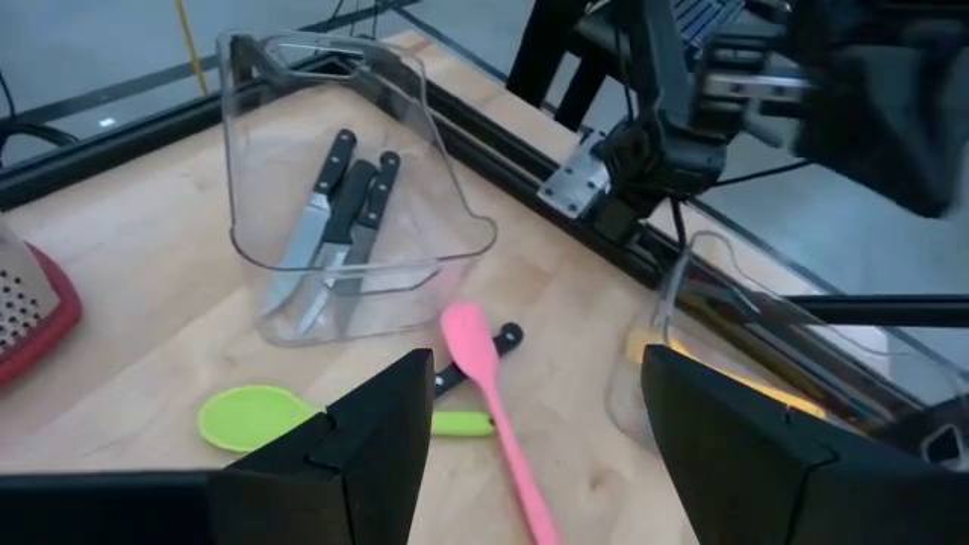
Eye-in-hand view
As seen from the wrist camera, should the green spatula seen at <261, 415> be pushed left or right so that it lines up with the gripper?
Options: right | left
right
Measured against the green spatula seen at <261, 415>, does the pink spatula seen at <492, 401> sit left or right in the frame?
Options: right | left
right
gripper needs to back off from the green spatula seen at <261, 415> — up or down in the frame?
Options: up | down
up
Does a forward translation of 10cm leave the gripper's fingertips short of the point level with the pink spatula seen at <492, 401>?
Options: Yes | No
Yes
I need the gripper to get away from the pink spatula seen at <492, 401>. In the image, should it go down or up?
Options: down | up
up
